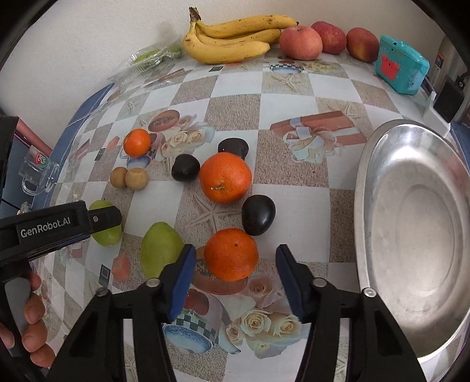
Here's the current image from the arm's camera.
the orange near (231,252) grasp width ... 3.5cm
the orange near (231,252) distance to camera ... 10.8cm
